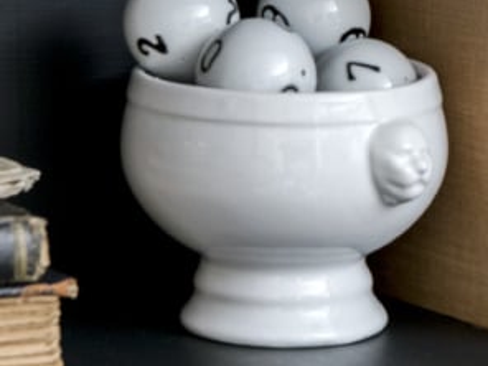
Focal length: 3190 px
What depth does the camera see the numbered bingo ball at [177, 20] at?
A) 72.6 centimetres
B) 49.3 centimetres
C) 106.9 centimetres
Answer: C) 106.9 centimetres
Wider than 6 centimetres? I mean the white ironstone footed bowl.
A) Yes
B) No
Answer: A) Yes
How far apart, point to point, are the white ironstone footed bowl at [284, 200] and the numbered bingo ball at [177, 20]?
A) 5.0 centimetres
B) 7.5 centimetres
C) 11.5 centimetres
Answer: B) 7.5 centimetres
